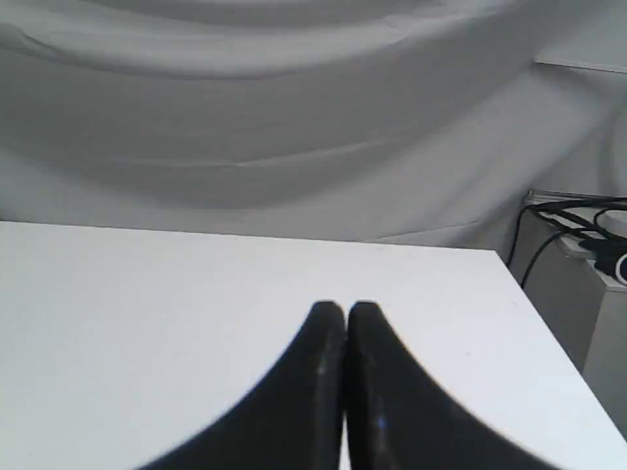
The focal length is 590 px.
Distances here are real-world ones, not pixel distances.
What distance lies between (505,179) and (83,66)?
79.2 centimetres

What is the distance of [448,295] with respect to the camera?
1.999ft

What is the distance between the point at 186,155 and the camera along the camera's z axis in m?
1.122

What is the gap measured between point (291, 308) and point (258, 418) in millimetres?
495

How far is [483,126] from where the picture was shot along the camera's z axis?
111.0 cm

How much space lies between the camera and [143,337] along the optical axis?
0.514 meters

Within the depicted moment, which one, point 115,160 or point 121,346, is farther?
point 115,160

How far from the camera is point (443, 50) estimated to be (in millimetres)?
1010

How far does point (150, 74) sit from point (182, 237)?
1.483ft

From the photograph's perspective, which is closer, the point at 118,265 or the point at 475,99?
the point at 118,265

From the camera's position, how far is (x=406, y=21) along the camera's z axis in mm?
989

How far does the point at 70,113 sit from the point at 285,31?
39.8cm

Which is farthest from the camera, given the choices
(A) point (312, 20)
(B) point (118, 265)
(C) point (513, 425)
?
(A) point (312, 20)

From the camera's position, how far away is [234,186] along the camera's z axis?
1.170 m

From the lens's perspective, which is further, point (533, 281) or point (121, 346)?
point (533, 281)

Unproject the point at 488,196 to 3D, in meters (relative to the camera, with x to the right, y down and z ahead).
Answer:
(0.346, -0.077, 1.162)

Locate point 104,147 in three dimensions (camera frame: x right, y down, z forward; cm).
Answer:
(-37.5, -15.9, 109.4)

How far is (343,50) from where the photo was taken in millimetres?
1010

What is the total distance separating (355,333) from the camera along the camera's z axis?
101 millimetres

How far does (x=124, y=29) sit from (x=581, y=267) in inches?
34.82

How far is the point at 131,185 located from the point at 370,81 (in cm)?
49.0

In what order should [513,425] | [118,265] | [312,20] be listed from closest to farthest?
[513,425]
[118,265]
[312,20]

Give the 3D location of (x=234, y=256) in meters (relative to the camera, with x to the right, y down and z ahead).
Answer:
(-0.085, 0.023, 0.655)
